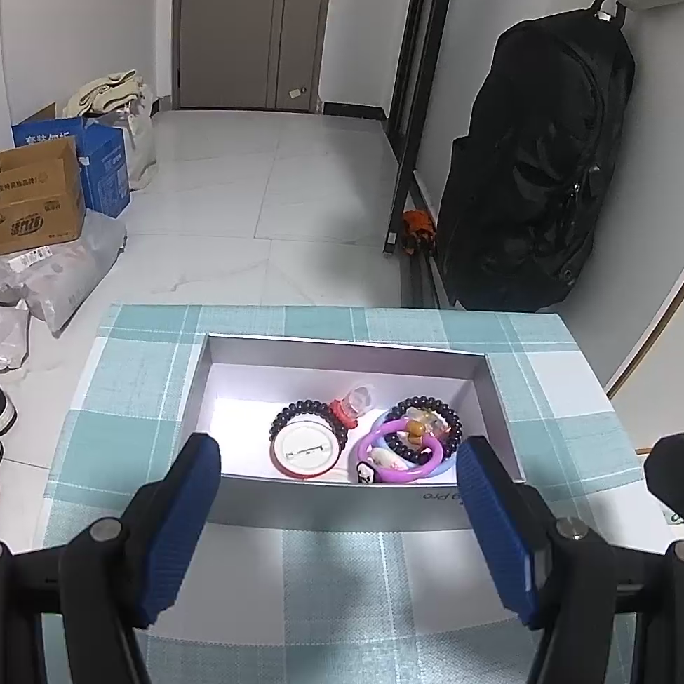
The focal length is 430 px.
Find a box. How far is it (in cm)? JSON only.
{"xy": [245, 379], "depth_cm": 28.2}
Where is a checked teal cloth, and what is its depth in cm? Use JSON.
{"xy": [358, 652], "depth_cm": 18.3}
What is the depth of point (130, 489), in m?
0.235
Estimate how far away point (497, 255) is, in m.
0.541
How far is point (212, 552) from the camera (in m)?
0.216
